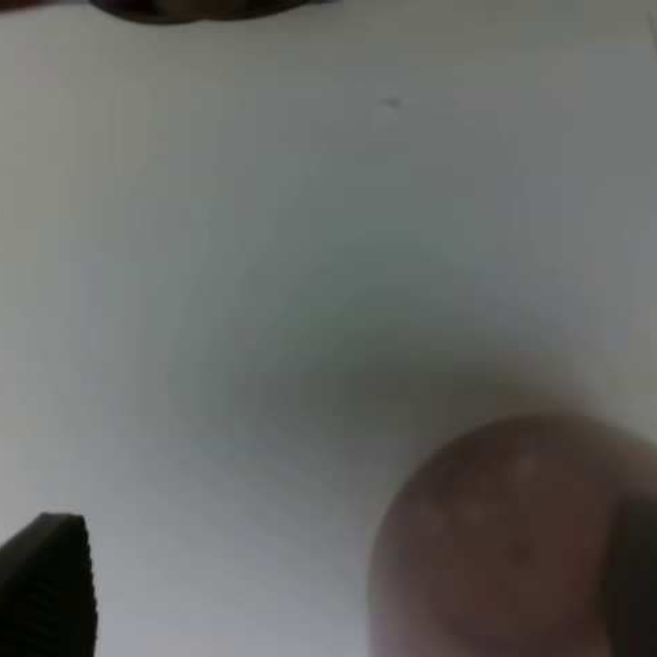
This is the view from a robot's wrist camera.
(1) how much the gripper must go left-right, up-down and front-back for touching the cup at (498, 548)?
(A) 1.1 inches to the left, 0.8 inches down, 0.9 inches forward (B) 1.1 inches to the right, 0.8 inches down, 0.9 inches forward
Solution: B
